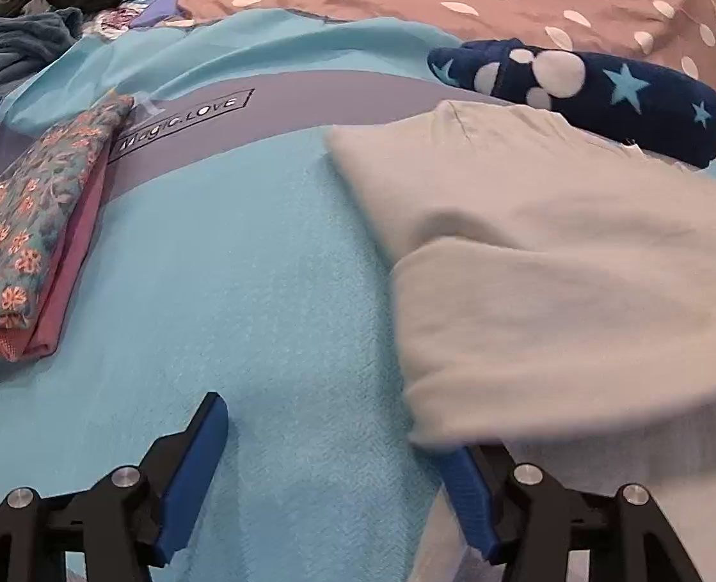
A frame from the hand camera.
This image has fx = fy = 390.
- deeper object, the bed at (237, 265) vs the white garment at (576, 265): bed
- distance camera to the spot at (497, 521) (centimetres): 7
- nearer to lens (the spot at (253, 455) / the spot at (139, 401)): spot at (253, 455)
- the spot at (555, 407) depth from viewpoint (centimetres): 11
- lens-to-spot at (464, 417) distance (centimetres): 10
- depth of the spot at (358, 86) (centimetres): 30
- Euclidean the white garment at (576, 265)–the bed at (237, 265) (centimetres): 14
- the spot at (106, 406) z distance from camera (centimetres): 13
